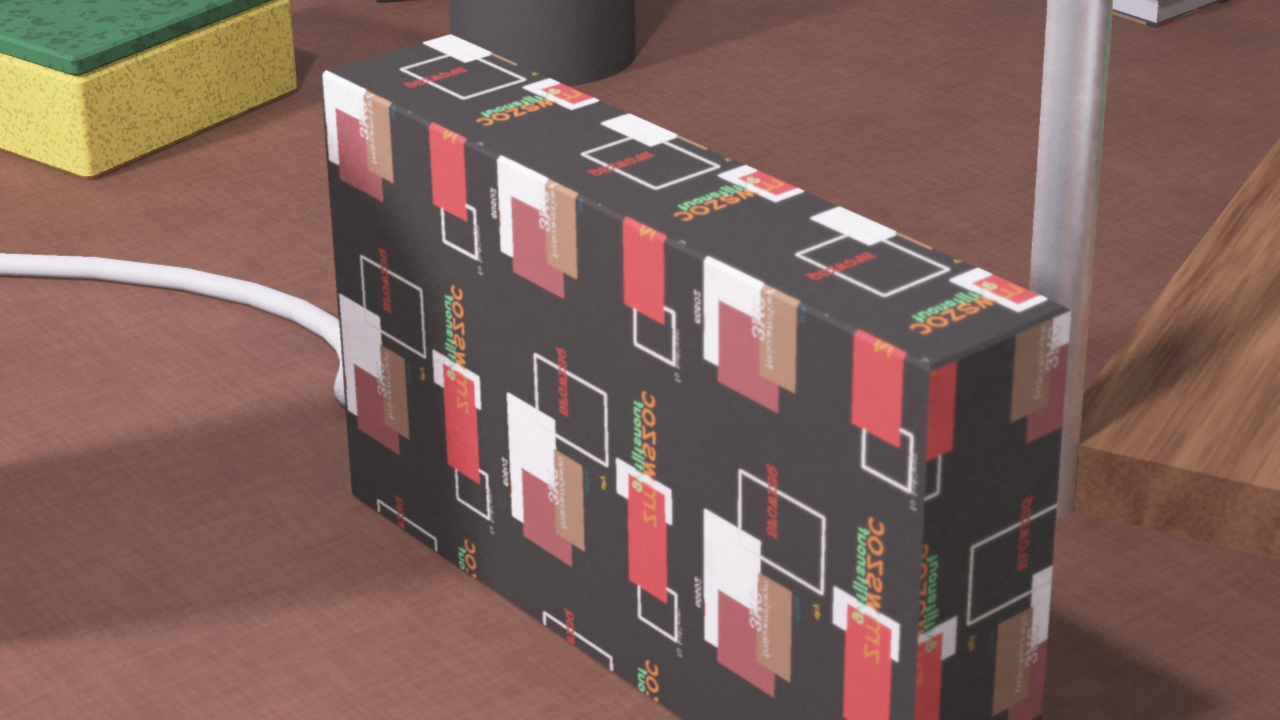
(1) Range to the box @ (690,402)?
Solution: Around 471 mm.
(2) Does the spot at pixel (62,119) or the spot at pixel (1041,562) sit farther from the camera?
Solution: The spot at pixel (62,119).
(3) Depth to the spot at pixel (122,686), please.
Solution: Around 520 mm.
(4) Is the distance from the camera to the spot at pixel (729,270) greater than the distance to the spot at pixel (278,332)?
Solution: No.
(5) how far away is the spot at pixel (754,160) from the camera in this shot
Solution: Around 755 mm.
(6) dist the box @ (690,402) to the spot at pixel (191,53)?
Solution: Around 342 mm.
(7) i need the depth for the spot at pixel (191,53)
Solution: Around 765 mm.
